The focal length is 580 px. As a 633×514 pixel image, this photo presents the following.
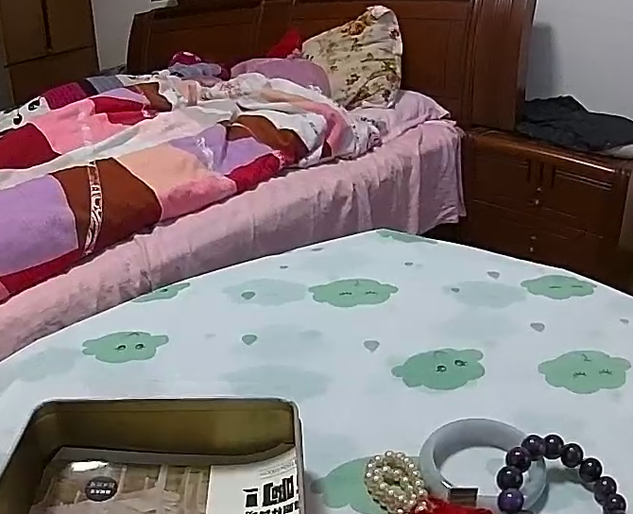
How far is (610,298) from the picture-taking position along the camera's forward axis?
1.511 ft

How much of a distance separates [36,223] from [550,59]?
5.476 feet

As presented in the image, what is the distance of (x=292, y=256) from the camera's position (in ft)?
1.803

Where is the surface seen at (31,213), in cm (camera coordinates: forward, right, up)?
(90.5, -47.7, 9.2)

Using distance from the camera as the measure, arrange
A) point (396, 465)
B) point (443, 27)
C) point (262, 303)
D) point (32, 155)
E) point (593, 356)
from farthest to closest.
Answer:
point (443, 27) → point (32, 155) → point (262, 303) → point (593, 356) → point (396, 465)

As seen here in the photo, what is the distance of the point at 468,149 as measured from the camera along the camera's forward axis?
1.721m

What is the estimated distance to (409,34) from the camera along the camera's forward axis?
6.091ft

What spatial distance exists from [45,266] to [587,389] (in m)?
0.825

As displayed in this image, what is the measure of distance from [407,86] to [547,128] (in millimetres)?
492

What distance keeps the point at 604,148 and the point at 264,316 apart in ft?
4.709

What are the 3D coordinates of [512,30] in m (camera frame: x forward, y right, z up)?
(1.673, 0.612, 0.735)

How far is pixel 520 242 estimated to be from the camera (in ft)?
5.565

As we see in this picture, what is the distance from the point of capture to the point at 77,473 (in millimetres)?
295

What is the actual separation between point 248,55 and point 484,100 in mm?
1014

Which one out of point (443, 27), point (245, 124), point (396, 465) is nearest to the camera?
point (396, 465)

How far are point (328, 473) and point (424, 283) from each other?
22.7 cm

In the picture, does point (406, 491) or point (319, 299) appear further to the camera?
point (319, 299)

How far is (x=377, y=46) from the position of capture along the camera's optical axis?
1.835m

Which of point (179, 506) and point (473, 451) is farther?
point (473, 451)

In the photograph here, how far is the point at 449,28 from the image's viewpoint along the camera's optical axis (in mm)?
1770

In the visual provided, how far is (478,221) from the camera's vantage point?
176.8 cm

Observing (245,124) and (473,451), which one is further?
(245,124)

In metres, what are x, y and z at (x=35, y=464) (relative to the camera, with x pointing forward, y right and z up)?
(0.280, -0.156, -0.109)
